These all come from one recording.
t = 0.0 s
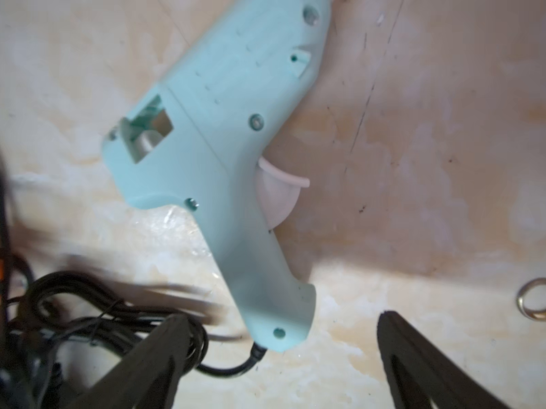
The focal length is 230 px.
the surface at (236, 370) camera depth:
148 millimeters
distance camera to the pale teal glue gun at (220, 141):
81 millimeters
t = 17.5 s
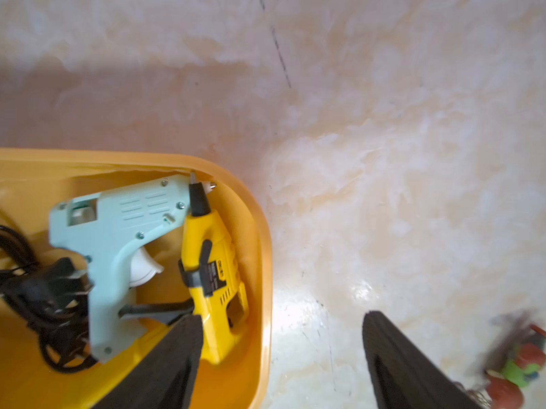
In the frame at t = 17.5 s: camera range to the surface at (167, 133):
180 millimeters
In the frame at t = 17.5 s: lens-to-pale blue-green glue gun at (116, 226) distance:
159 millimeters
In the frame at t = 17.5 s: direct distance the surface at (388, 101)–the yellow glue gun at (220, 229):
160 millimeters
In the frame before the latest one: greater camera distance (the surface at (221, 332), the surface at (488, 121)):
the surface at (221, 332)
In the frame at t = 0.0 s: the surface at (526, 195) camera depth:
107 millimeters
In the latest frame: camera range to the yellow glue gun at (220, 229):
161 millimeters
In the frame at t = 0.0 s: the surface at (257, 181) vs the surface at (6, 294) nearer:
the surface at (257, 181)
